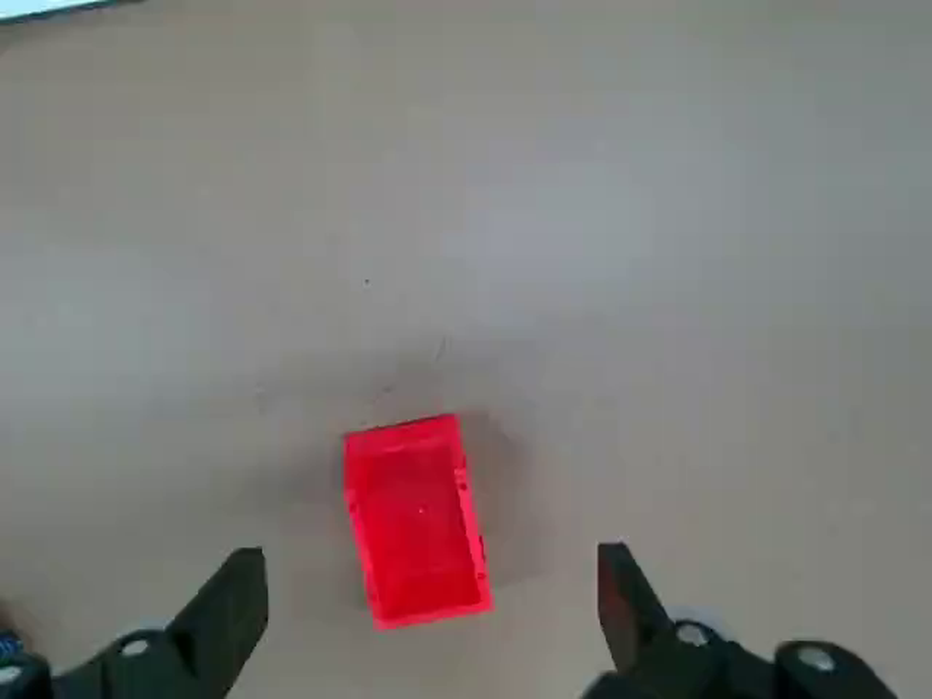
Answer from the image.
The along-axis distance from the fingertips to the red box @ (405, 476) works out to 41 cm.
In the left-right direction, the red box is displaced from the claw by 6 cm left.
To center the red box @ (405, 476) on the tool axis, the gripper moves 6 cm left and 12 cm down.
